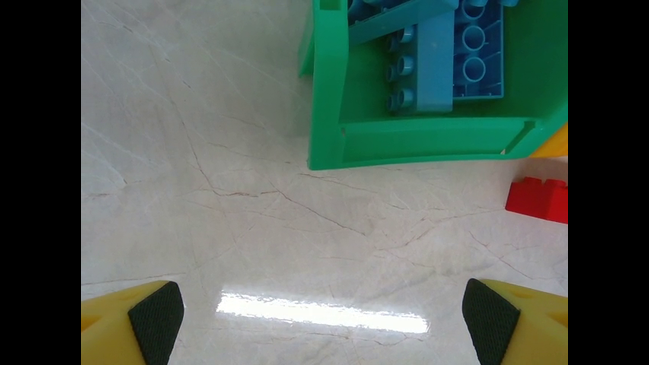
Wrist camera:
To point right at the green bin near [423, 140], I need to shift 4.9 cm to the right and 2.9 cm up.
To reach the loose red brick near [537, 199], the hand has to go right.
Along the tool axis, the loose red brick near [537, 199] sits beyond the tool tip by 8.6 cm.
